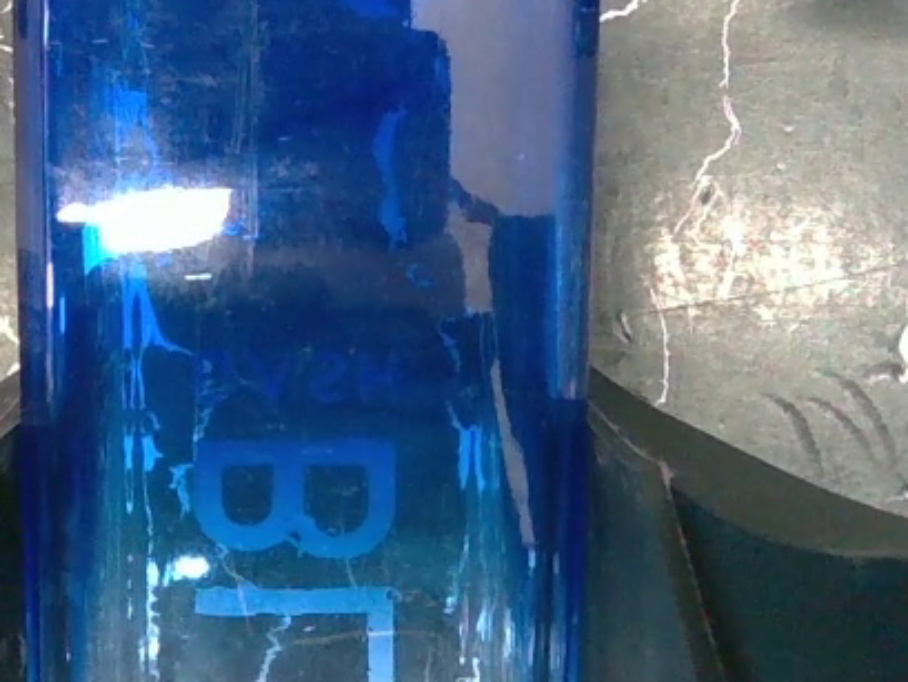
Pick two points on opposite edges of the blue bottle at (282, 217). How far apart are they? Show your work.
Actual size ~ 5.9 cm
Opposite edges: (18, 217), (587, 217)
Apparent size = 587 - 18 = 569 px
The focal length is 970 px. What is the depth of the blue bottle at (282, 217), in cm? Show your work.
Depth = focal length * actual size / apparent size = 970 * 5.9 / 569 = 10.1 cm
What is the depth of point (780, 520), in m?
0.07
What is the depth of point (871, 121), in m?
0.17
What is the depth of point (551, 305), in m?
0.10
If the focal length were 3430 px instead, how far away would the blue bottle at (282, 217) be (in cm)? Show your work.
Depth = focal length * actual size / apparent size = 3430 * 5.9 / 569 = 35.6 cm
